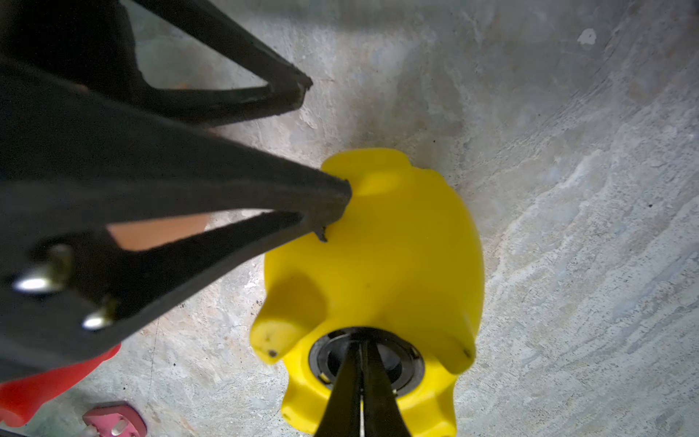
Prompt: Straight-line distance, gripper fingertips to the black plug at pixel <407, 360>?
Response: From the fingertips, the distance to the black plug at pixel <407, 360> comes to 1.9 centimeters.

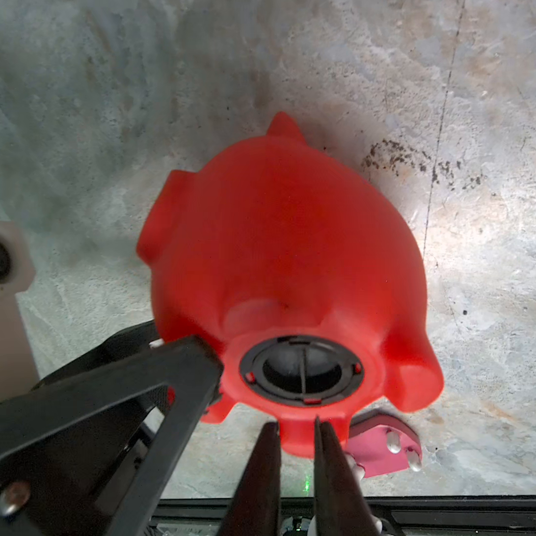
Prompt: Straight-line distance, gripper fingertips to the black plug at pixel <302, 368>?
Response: From the fingertips, the distance to the black plug at pixel <302, 368> comes to 2.8 centimeters.

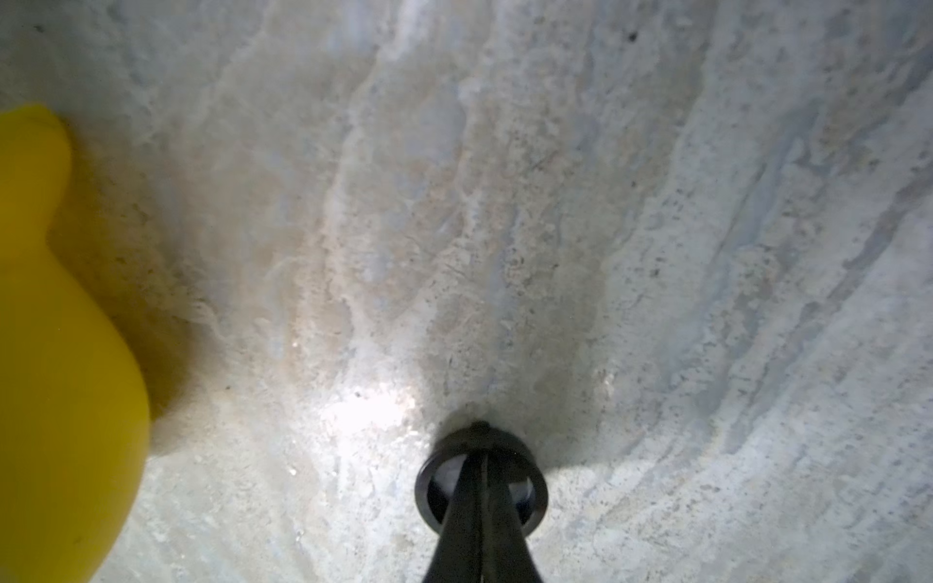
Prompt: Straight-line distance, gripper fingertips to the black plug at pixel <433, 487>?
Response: From the fingertips, the distance to the black plug at pixel <433, 487> comes to 1.4 centimeters.

